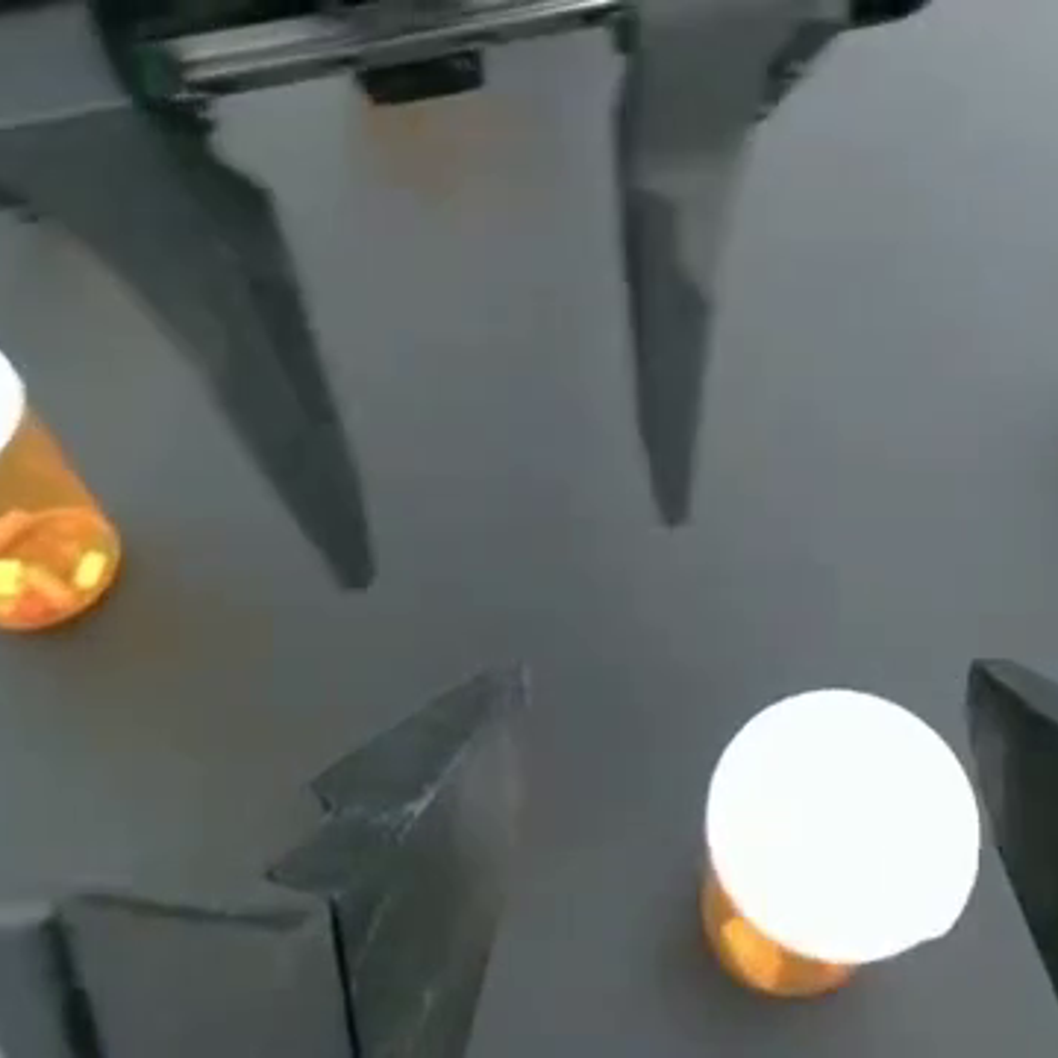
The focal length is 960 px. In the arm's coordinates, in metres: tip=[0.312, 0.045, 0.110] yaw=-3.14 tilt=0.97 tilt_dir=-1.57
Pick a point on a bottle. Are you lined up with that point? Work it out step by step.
Bottle: at (841, 839)
Where the gripper would land, going straight down: (716, 852)
Gap right in the image ~ 0.021 m
Gap up in the image ~ 0.002 m
Image right, in the arm's axes = (cos(yaw), sin(yaw)) = (cos(-3.14), sin(-3.14)) = (-1.000, -0.002)
Image up, in the arm's axes = (-sin(yaw), cos(yaw)) = (0.002, -1.000)
Move = gap right * image right + gap up * image up = 0.021 * (-1.000, -0.002) + 0.002 * (0.002, -1.000) = (-0.021, -0.002) m
New position = tip + move = (0.312, 0.045) + (-0.021, -0.002) = (0.291, 0.043) m
Distance to move = sqrt((-0.021)**2 + (-0.002)**2) = 0.021 m
Lined up (within 0.02 m)? 0.021 >= 0.02, so no
